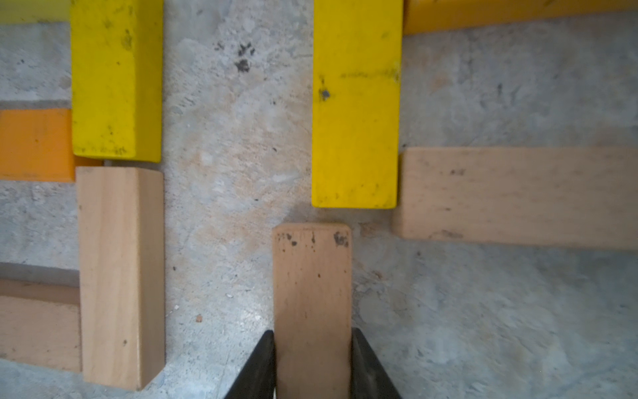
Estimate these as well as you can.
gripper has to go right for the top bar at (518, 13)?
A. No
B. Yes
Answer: B. Yes
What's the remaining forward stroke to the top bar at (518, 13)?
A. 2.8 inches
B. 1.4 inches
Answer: B. 1.4 inches
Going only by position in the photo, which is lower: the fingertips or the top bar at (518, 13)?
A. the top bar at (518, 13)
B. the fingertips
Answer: B. the fingertips
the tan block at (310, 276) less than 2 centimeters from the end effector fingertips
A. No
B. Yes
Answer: A. No
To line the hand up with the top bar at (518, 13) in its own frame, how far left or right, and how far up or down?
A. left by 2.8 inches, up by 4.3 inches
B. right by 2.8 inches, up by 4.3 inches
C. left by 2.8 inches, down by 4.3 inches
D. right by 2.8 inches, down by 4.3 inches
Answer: B. right by 2.8 inches, up by 4.3 inches
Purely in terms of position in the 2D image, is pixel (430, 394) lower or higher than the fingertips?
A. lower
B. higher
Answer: A. lower
